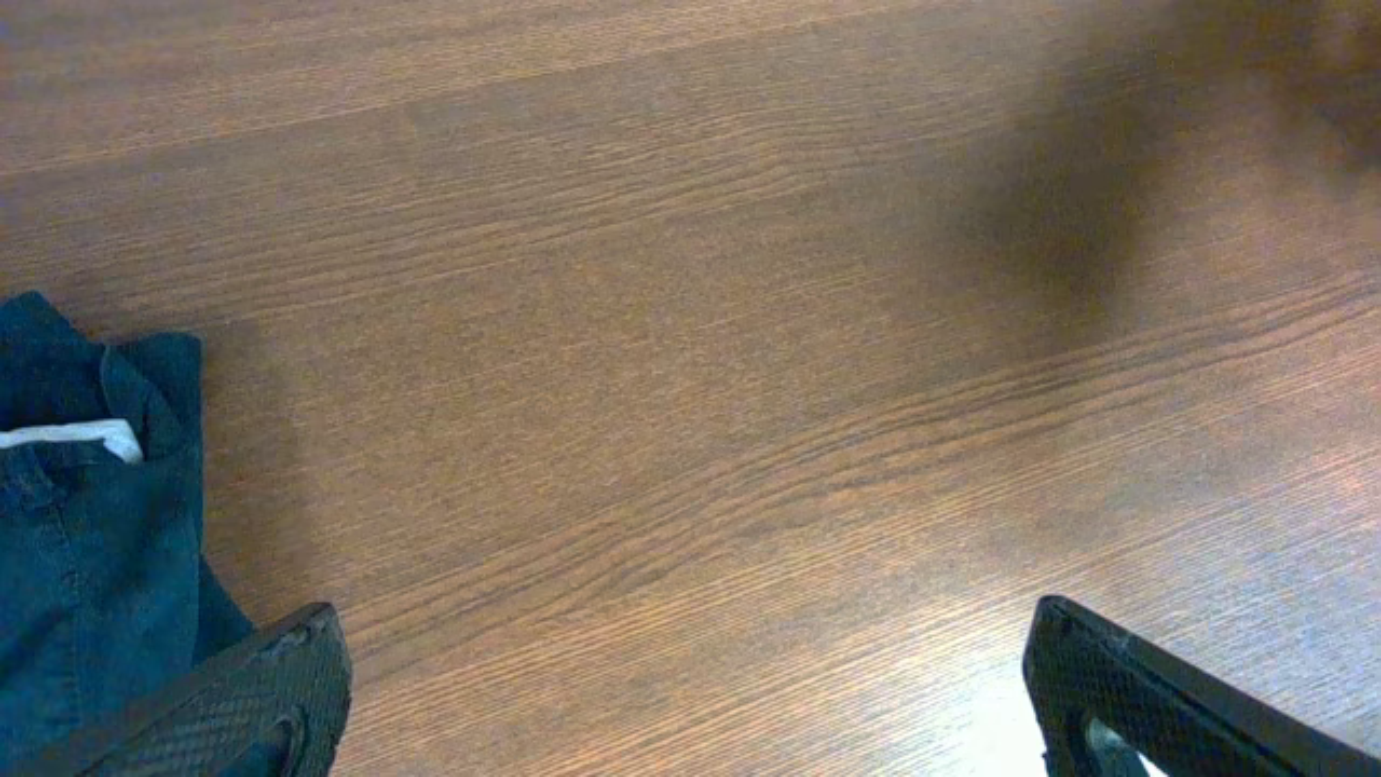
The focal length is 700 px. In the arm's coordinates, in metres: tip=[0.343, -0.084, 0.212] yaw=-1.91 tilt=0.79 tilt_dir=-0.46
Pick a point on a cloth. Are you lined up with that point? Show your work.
Cloth: pixel (117, 607)
Spot straight below the gripper: (626, 630)
Error right in the picture ≈ -0.173 m
Error up in the picture ≈ 0.006 m
Picture right, in the arm's axes = (cos(yaw), sin(yaw)) = (cos(-1.91), sin(-1.91)) = (-0.333, -0.943)
Picture up, in the arm's axes = (-sin(yaw), cos(yaw)) = (0.943, -0.333)
Move = error right · picture right + error up · picture up = -0.173 · (-0.333, -0.943) + 0.006 · (0.943, -0.333) = (0.063, 0.161) m
New position = tip + move = (0.343, -0.084) + (0.063, 0.161) = (0.406, 0.077) m
Distance to move = √(0.063² + 0.161²) = 0.173 m
Lined up (within 0.02 m)? 0.173 ≥ 0.02, so no
